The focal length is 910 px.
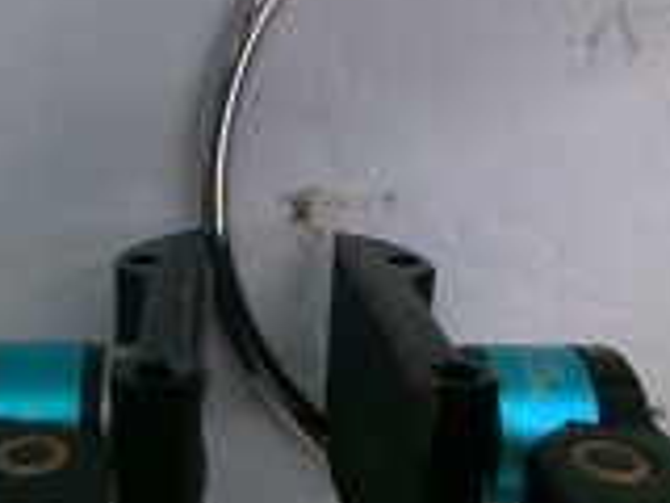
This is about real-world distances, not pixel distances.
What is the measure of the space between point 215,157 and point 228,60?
1.1cm

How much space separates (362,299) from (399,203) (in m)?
0.03

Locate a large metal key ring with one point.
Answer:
[219, 152]

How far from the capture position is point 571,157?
113mm

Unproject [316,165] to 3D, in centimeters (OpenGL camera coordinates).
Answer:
(-0.3, 1.0, -10.7)

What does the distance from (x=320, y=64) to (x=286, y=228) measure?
0.063ft

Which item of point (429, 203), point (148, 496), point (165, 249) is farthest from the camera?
point (429, 203)

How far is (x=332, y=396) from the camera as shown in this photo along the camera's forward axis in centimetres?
9.5

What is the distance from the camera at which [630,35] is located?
11.2cm

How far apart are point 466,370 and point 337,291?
0.02 metres

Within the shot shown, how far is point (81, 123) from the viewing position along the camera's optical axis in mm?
101

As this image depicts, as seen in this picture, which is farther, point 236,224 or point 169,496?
point 236,224

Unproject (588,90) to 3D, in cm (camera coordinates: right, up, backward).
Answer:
(2.9, 1.9, -11.2)

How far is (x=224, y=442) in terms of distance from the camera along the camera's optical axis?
0.11 m

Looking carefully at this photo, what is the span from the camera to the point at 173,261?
0.08 m

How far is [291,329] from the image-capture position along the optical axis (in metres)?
0.11

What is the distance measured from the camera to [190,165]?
104 millimetres
